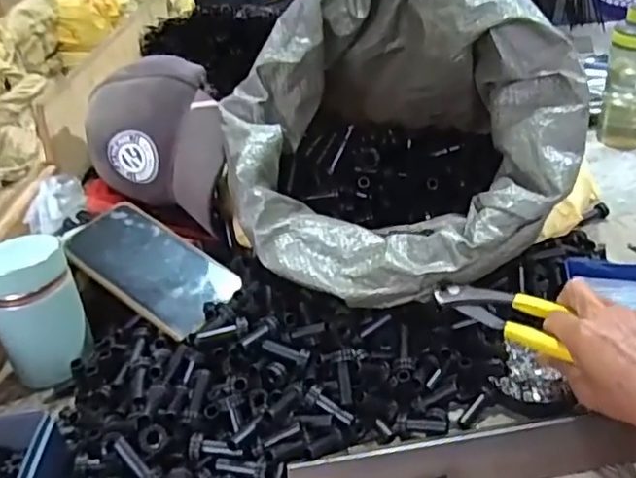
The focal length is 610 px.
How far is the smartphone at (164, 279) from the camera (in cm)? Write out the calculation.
Opposite edges: (77, 228), (205, 322)
Actual size parallel to the image plane ≈ 14.3 cm
Size in the image = √((205 - 77)² + (322 - 228)²) = 159 px
Distance from the camera = focal length × actual size / size in the image = 610 × 14.3 / 159 = 54.9 cm
